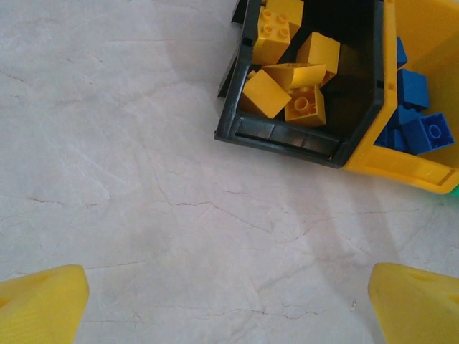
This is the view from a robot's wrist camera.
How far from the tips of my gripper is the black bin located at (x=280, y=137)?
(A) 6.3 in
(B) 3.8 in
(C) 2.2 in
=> A
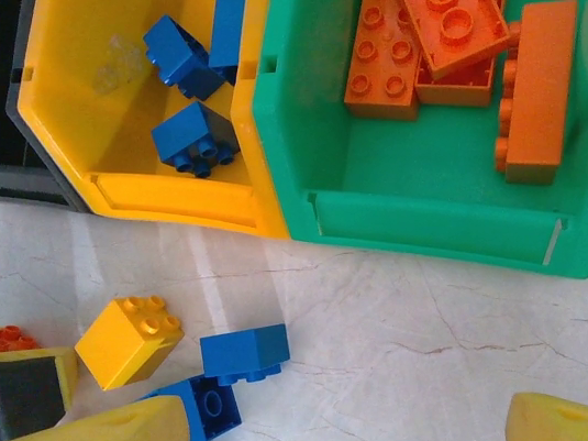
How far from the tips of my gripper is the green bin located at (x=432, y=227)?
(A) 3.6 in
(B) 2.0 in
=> A
